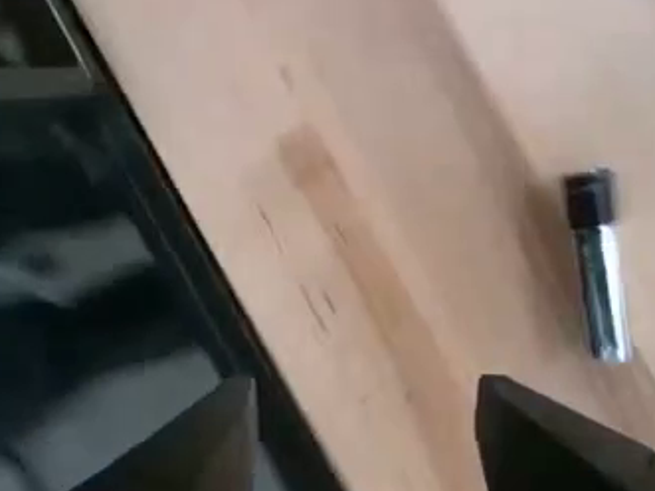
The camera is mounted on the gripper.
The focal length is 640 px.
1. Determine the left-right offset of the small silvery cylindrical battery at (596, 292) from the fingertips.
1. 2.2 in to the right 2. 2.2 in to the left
1
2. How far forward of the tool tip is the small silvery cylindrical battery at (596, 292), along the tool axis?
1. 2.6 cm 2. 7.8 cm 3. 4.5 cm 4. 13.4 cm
3
